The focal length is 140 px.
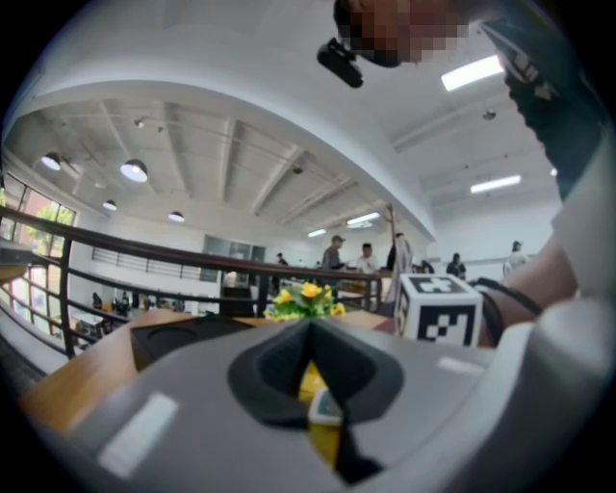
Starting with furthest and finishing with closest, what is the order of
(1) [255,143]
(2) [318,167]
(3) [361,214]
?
(3) [361,214] > (2) [318,167] > (1) [255,143]

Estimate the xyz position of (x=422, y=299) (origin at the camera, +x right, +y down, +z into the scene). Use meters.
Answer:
(0.088, 0.042, 0.093)

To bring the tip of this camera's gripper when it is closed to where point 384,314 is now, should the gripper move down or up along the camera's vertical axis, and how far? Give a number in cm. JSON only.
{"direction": "down", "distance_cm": 51.0}

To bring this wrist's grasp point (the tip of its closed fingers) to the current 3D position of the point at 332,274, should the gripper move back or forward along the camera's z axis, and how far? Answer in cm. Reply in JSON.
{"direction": "forward", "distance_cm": 104.2}

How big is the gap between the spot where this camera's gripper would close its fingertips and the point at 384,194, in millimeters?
2307

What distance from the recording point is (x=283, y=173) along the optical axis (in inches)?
143.77

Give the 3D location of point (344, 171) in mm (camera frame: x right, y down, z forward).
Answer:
(422, -909, 1631)

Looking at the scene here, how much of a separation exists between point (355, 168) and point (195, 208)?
21.590 feet

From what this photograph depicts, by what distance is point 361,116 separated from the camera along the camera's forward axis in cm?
182.2

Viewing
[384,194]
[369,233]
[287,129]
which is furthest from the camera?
[369,233]

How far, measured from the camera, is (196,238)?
5235mm

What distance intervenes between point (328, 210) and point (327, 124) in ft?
13.775

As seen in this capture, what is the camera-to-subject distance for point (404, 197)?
2.239 metres

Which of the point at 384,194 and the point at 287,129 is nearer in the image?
the point at 287,129

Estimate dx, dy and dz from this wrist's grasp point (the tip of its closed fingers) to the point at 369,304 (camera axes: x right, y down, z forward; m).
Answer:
(0.691, 0.632, 1.455)

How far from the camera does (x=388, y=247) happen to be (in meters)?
4.940

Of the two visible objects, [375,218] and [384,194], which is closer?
[384,194]

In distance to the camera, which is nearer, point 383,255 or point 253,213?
point 383,255

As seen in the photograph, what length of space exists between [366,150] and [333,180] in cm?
229.3

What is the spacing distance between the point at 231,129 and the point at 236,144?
0.606 m

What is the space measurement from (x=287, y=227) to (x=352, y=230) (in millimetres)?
3089

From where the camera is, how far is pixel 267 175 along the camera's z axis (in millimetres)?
4169

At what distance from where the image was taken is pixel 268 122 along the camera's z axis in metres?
1.039

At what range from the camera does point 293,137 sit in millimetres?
1199

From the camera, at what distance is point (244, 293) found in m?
5.598

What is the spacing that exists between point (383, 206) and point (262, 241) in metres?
5.308

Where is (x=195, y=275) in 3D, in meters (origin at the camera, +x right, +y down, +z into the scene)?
(-4.766, 1.242, 5.130)
